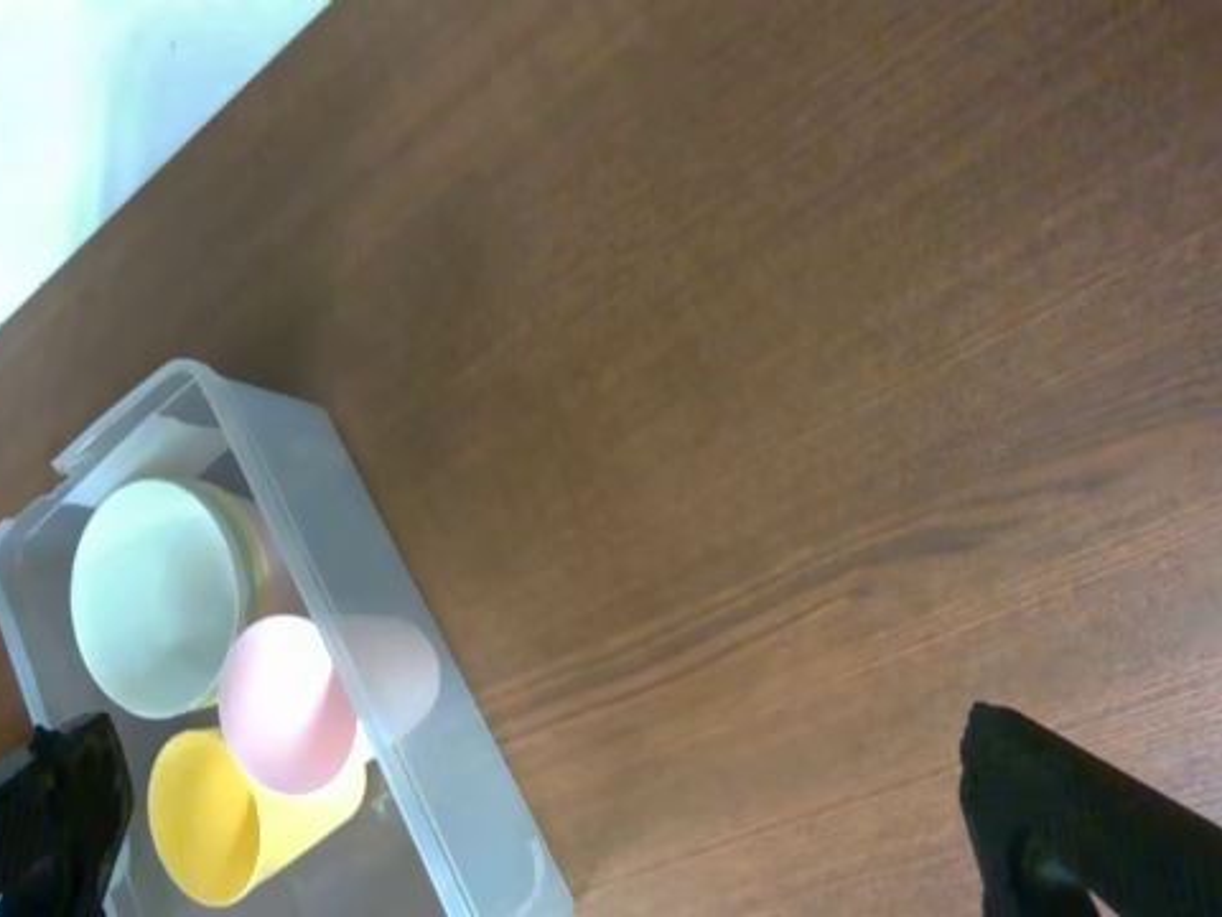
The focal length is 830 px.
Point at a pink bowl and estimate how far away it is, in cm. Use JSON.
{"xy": [286, 704], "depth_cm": 34.8}
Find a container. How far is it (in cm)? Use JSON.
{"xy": [439, 854], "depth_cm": 31.5}
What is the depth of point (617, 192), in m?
0.397
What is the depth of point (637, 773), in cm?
37.6
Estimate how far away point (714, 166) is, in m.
0.377
